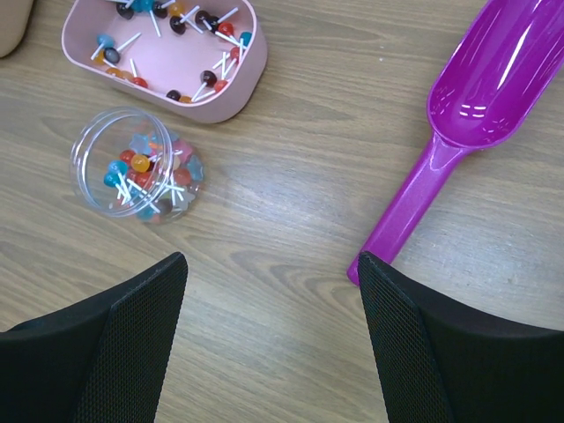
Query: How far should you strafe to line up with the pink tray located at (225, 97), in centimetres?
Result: left by 3.9 centimetres
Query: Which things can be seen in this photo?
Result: A pink container and a clear jar each holding small colorful lollipop-like pieces, a purple scoop, part of a beige object at the corner, and two dark gripper fingers on a wood-look surface.
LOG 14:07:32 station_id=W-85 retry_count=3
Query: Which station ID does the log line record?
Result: The log line records the station ID W-85.
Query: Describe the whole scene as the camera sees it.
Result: The camera looks down at a wood-look surface with two dark gripper fingers reaching in from the bottom. At the upper left, a pink container and a clear jar hold small colorful pieces with white sticks. A glossy purple scoop lies at the right.
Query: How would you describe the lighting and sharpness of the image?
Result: The scene is evenly lit and reasonably clear, with shiny highlights on the glossy plastic.
